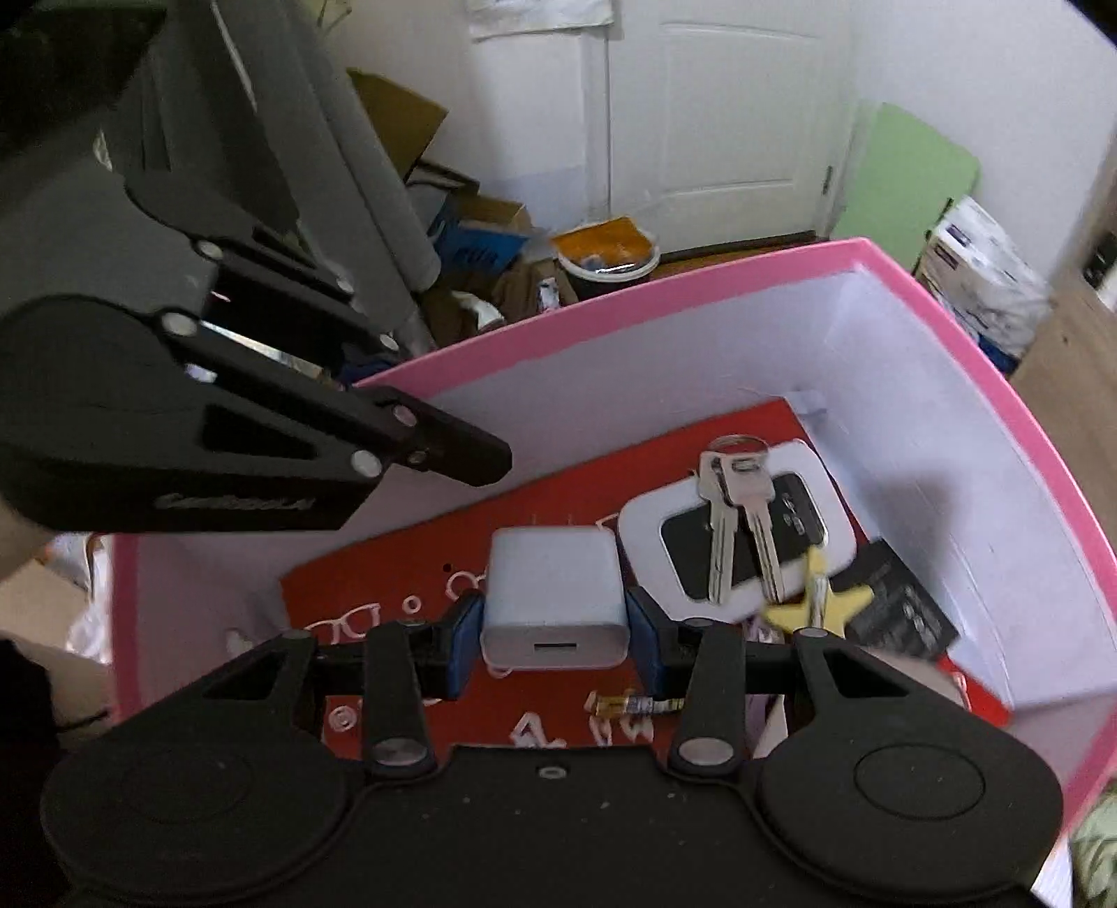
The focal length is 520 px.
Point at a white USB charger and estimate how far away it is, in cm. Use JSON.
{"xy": [556, 601], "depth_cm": 12.4}
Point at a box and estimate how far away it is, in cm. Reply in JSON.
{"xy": [629, 308], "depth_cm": 15.5}
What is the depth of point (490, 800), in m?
0.051
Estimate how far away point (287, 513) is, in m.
0.097
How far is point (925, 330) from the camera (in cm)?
15.4
